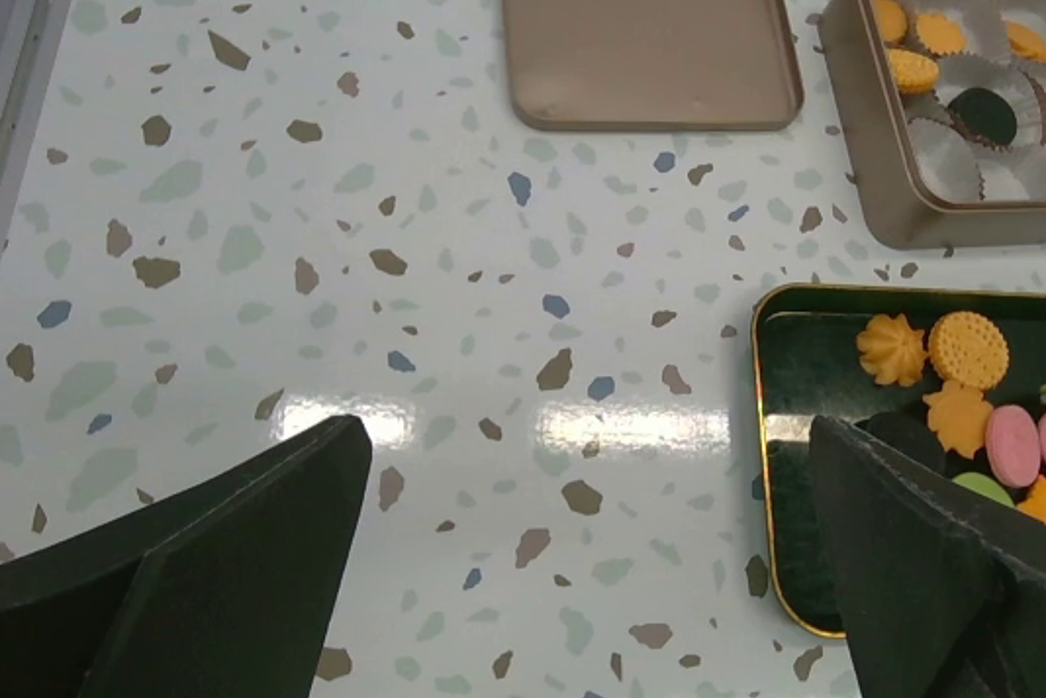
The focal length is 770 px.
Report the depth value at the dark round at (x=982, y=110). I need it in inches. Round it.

approx. 20 in

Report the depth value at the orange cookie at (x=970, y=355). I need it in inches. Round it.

approx. 17 in

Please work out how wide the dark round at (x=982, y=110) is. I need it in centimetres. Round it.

approx. 4 cm

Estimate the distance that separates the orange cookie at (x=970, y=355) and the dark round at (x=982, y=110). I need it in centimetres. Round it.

approx. 17 cm

